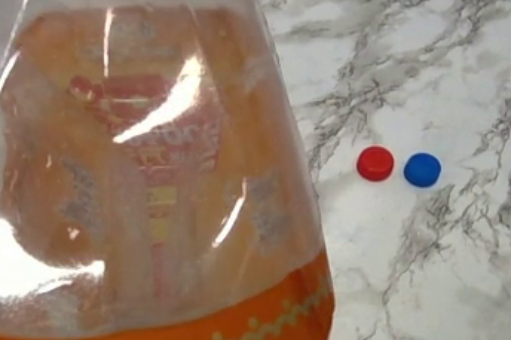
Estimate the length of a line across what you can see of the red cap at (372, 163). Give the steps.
Real span ≈ 3.3 cm
Opposite edges: (357, 163), (394, 163)
Span in pixels = 394 − 357 = 37 px
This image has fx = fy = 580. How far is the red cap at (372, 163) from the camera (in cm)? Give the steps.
Depth = focal length × real span / span in pixels = 580 × 3.3 / 37 = 51.7 cm
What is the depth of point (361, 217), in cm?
50.4
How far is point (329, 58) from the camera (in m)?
0.599
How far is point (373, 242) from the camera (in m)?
0.492
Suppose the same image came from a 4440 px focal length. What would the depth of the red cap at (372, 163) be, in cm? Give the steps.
Depth = focal length × real span / span in pixels = 4440 × 3.3 / 37 = 396.0 cm
